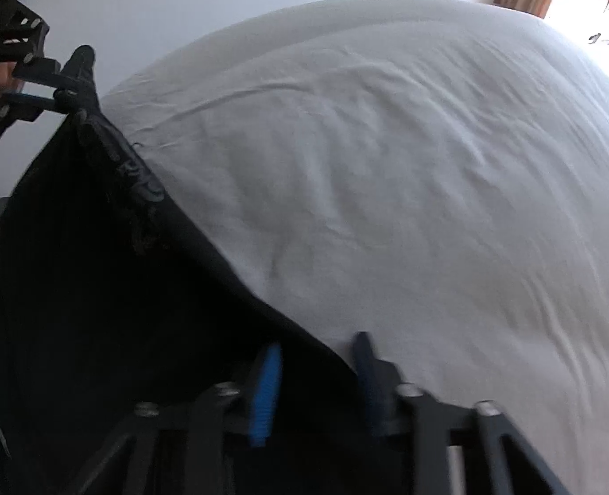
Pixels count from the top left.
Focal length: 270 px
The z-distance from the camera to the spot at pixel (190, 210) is 15.2 cm.
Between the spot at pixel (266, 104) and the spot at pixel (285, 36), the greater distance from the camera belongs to the spot at pixel (285, 36).
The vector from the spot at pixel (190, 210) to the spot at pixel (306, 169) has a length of 7.2 cm.
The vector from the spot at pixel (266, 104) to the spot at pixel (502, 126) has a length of 16.7 cm.
